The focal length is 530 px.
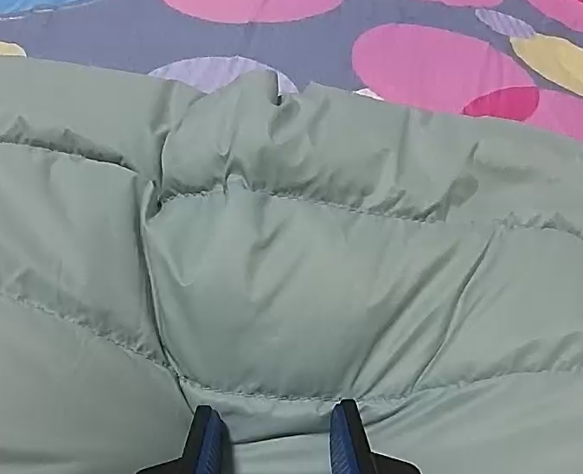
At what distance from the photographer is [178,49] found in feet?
0.94

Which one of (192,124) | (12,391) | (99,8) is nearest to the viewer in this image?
(12,391)

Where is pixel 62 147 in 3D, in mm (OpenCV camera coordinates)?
(-65, -27, 142)

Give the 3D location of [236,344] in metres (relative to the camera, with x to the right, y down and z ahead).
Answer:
(-0.012, 0.024, 0.118)

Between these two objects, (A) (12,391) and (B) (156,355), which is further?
(B) (156,355)

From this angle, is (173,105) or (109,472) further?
(173,105)

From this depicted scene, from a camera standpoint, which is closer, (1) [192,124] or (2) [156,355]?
(2) [156,355]

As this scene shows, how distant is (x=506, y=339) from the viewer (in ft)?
0.39

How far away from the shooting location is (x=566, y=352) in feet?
0.39

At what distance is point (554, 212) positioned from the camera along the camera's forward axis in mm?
146

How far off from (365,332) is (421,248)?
2.8cm

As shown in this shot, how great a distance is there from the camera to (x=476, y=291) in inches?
5.01

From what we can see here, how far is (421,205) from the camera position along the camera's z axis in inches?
5.53

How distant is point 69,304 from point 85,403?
0.02 meters

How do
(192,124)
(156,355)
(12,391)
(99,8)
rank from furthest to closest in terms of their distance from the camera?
(99,8), (192,124), (156,355), (12,391)

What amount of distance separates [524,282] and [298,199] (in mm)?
63

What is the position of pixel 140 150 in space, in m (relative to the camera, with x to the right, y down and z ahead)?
(-0.042, -0.024, 0.142)

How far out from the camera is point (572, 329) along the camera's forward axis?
0.394ft

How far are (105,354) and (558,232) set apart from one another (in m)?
0.13

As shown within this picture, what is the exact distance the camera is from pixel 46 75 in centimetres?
16.0

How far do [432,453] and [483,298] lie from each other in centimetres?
4.1

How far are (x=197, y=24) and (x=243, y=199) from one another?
0.732 feet

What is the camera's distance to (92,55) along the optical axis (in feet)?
0.92
